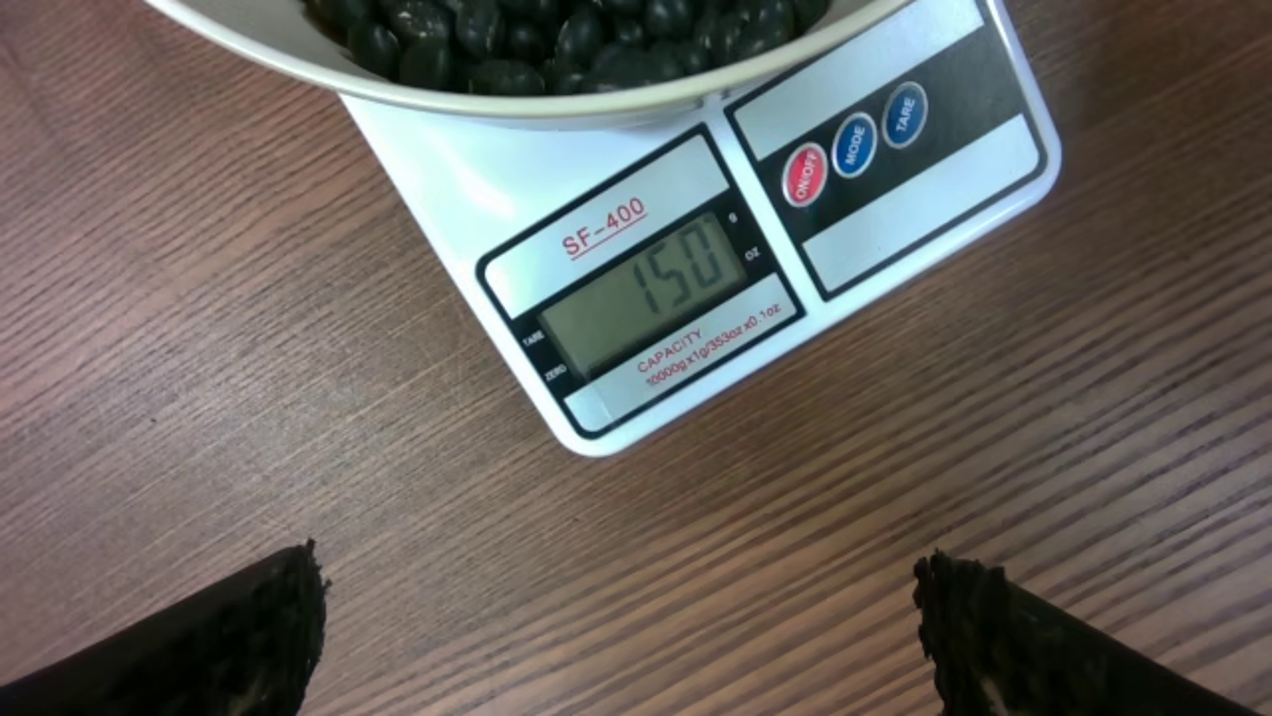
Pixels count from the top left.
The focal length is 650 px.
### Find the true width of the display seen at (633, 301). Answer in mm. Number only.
20

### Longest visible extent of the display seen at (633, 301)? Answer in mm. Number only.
50

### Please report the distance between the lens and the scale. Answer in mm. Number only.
163

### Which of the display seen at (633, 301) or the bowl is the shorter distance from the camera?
bowl

